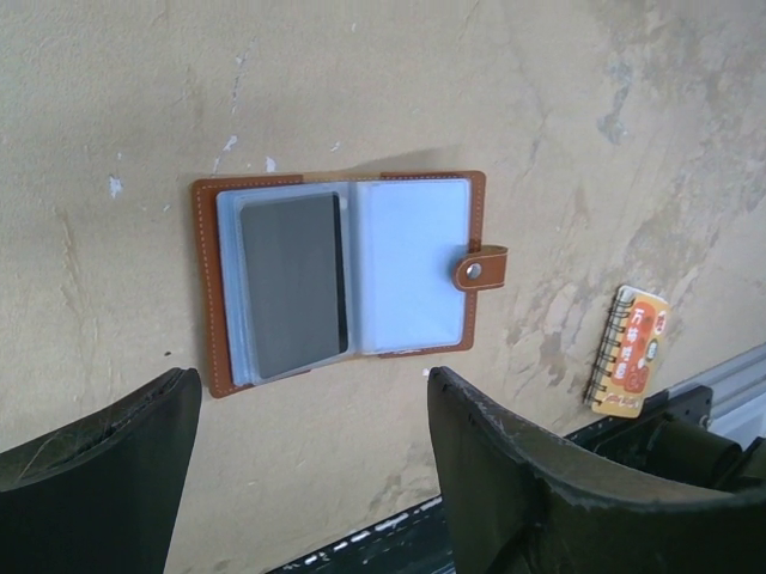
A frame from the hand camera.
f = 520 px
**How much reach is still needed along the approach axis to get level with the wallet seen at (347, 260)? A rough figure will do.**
4 inches

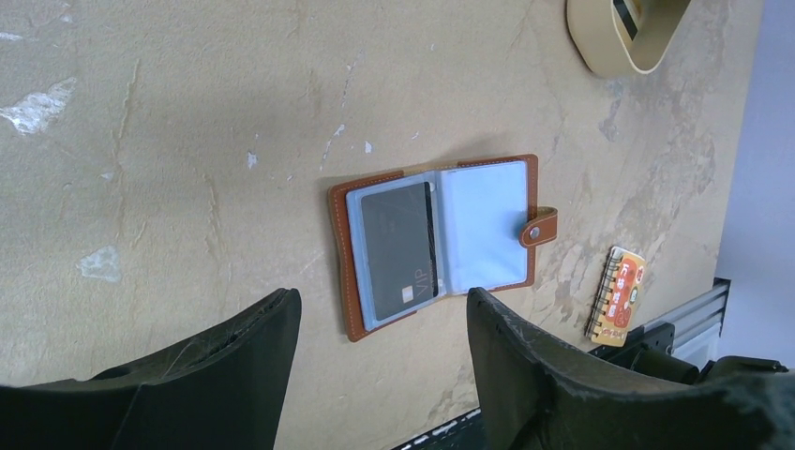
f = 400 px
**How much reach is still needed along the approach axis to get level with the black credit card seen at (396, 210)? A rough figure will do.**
4 inches

